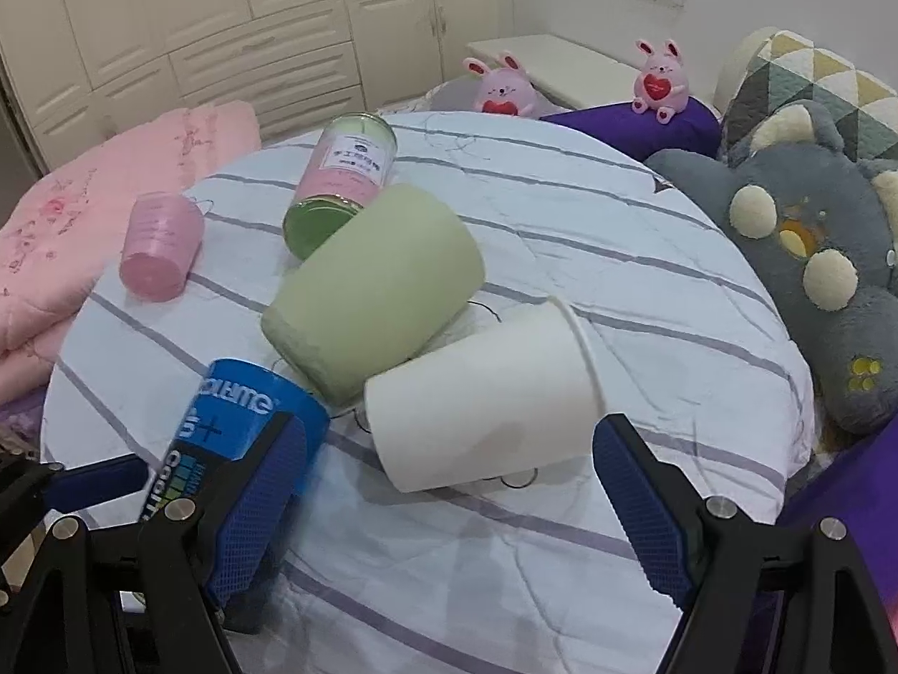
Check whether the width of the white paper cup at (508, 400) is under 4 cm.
No
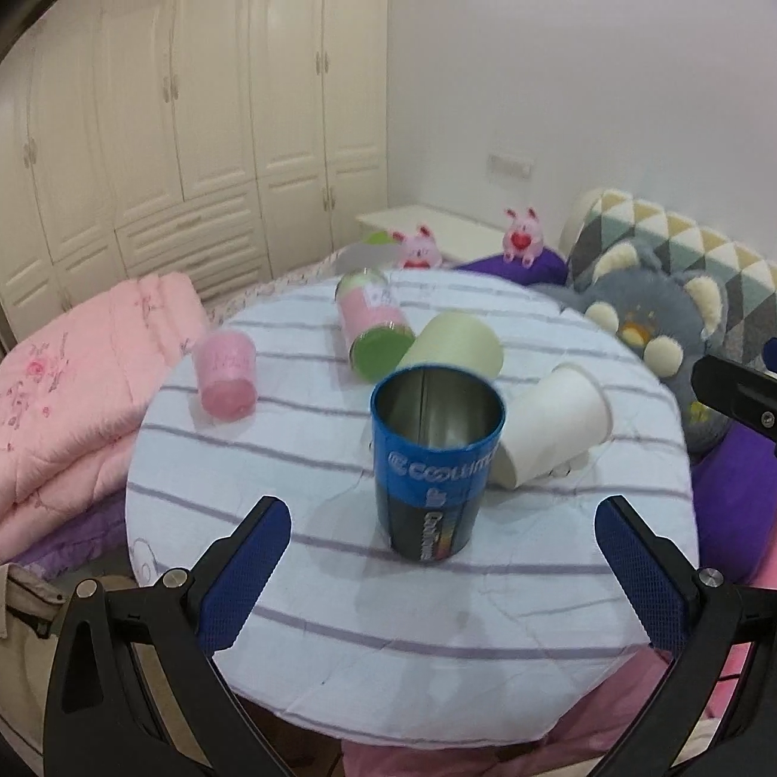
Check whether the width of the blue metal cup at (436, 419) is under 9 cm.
Yes
